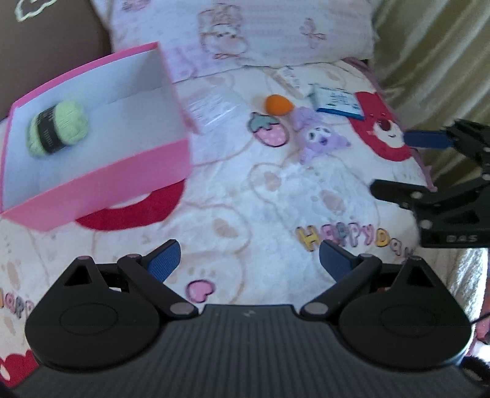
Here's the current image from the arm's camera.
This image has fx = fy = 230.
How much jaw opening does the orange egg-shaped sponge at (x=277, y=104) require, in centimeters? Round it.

5 cm or so.

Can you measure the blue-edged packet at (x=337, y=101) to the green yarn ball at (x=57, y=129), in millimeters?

Looks like 540 mm.

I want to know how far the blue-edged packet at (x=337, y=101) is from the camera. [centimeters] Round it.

Depth: 44 cm.

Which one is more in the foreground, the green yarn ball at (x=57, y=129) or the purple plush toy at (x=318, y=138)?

The green yarn ball.

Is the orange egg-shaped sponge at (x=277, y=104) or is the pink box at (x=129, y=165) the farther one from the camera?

The orange egg-shaped sponge, by depth.

